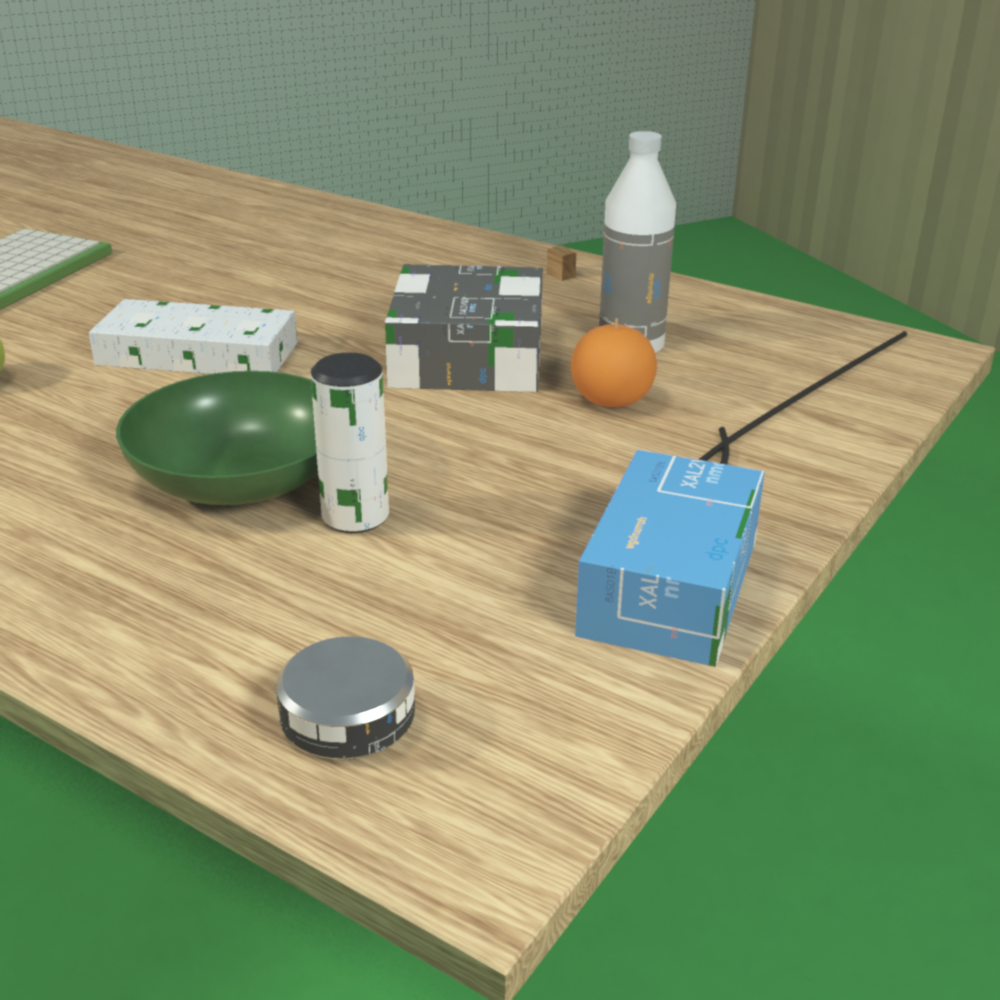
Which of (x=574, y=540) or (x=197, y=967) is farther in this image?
(x=197, y=967)

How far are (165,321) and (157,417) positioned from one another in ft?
0.665

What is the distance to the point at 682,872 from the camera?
1.813m

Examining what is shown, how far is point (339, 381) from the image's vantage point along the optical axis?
90.3 cm

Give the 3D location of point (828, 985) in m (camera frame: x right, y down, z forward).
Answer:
(0.435, 0.643, 1.650)

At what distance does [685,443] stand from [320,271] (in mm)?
552

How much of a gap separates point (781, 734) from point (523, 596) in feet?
4.221

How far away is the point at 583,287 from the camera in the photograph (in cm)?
141.2

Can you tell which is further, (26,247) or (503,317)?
(26,247)

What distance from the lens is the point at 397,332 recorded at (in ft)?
3.803

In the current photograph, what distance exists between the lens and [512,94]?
12.228 ft

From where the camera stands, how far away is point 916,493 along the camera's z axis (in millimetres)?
2731

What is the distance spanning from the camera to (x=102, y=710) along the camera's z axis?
2.607 feet

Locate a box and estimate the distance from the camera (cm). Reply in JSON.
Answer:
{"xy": [669, 557], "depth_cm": 83.3}

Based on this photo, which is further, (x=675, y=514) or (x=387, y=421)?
(x=387, y=421)

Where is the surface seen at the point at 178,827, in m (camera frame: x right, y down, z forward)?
(-0.485, 0.494, 1.880)

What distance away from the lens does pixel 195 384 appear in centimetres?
108.6

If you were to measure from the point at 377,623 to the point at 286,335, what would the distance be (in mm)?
458
